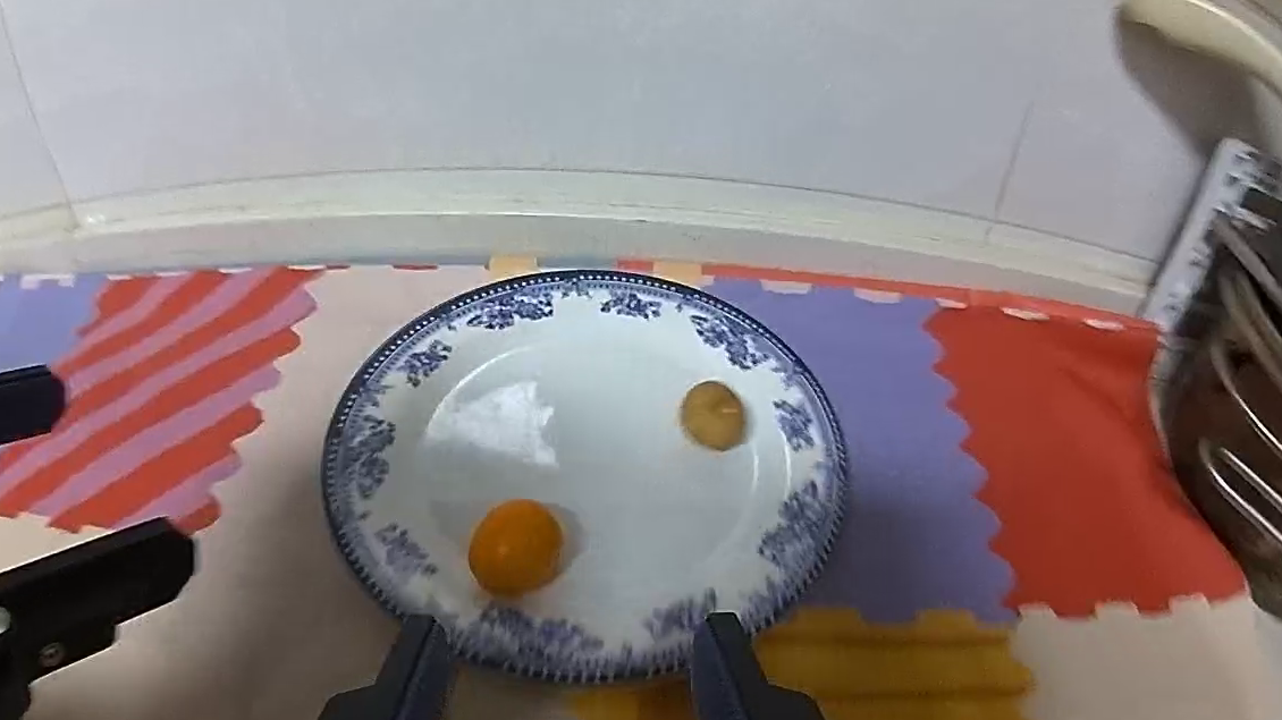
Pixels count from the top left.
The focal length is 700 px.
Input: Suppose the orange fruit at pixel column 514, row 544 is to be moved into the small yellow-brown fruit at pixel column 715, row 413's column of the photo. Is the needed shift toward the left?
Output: No.
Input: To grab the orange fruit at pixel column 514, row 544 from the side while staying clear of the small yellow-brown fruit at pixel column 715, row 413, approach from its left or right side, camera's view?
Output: Left.
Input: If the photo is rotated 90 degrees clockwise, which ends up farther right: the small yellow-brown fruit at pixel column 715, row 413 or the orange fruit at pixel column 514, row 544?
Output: The small yellow-brown fruit.
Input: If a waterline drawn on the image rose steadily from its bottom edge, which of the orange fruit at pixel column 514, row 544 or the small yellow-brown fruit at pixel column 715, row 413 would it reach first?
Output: The orange fruit.
